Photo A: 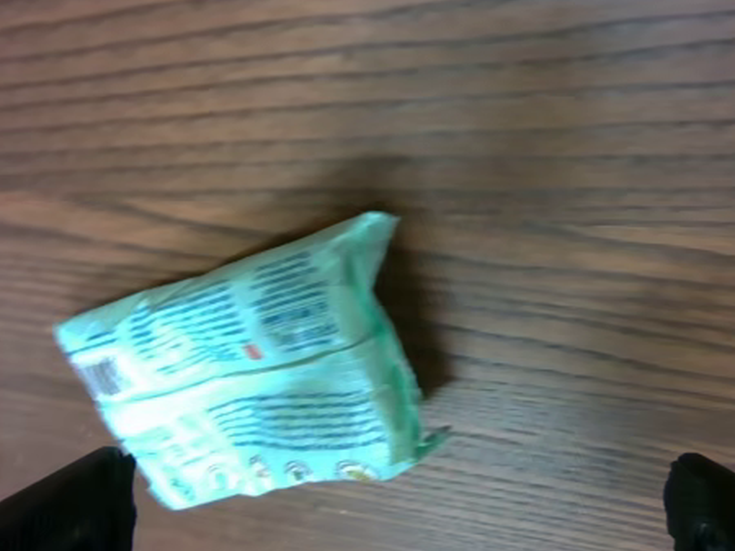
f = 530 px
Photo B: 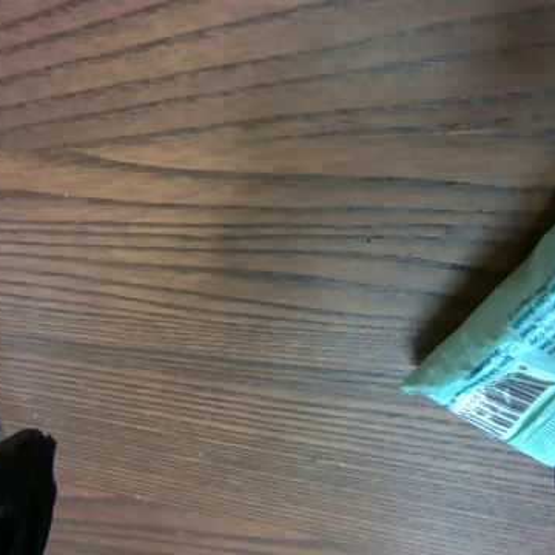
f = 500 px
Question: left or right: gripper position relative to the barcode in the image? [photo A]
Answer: Right

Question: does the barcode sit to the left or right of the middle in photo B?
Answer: Right

